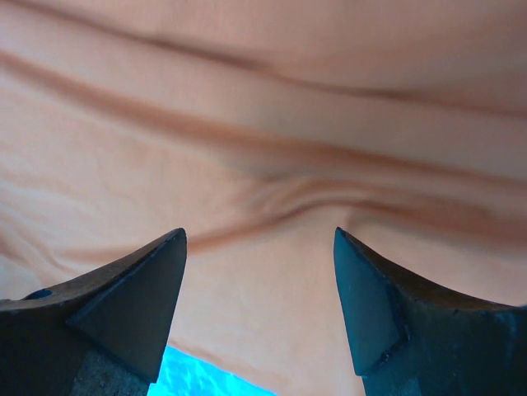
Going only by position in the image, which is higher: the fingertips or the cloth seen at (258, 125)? The cloth seen at (258, 125)
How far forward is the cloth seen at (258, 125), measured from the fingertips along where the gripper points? 1.3 inches
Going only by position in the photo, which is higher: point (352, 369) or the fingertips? The fingertips
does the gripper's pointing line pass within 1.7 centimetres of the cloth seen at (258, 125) No
